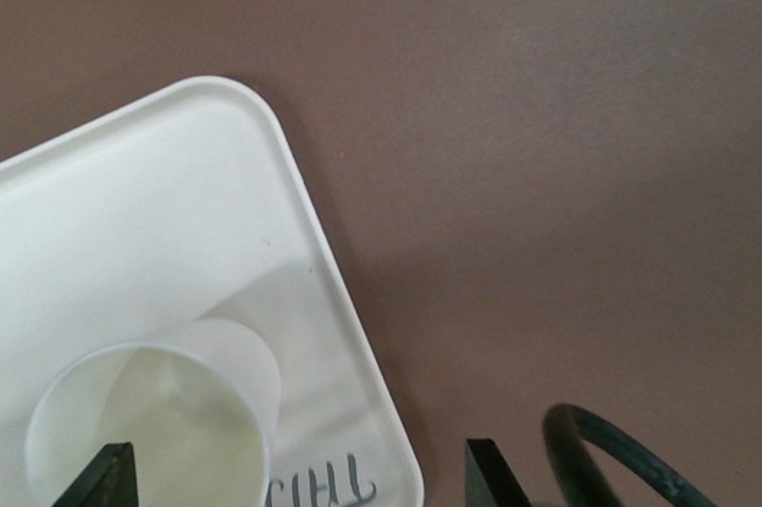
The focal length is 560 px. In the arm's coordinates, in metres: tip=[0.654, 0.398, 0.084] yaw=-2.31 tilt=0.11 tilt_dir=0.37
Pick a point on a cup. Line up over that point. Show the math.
Cup: at (190, 391)
Spot straight below the gripper: (328, 368)
Offset right in the picture ~ -0.061 m
Offset up in the picture ~ -0.010 m
Picture right, in the arm's axes = (cos(yaw), sin(yaw)) = (cos(-2.31), sin(-2.31)) = (-0.674, -0.739)
Picture up, in the arm's axes = (-sin(yaw), cos(yaw)) = (0.739, -0.674)
Move = offset right * picture right + offset up * picture up = -0.061 * (-0.674, -0.739) + (-0.010) * (0.739, -0.674) = (0.034, 0.052) m
Goal = tip + move = (0.654, 0.398) + (0.034, 0.052) = (0.688, 0.450) m
Length of the move = sqrt(0.034**2 + 0.052**2) = 0.062 m
Lined up already (within 0.02 m)? 0.062 >= 0.02, so no
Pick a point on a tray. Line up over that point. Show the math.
Tray: at (164, 213)
Spot straight below the gripper: (328, 368)
Offset right in the picture ~ -0.071 m
Offset up in the picture ~ 0.069 m
Picture right, in the arm's axes = (cos(yaw), sin(yaw)) = (cos(-2.31), sin(-2.31)) = (-0.674, -0.739)
Picture up, in the arm's axes = (-sin(yaw), cos(yaw)) = (0.739, -0.674)
Move = offset right * picture right + offset up * picture up = -0.071 * (-0.674, -0.739) + 0.069 * (0.739, -0.674) = (0.099, 0.006) m
Goal = tip + move = (0.654, 0.398) + (0.099, 0.006) = (0.753, 0.404) m
Length of the move = sqrt(0.099**2 + 0.006**2) = 0.099 m
Lined up already (within 0.02 m)? 0.099 >= 0.02, so no
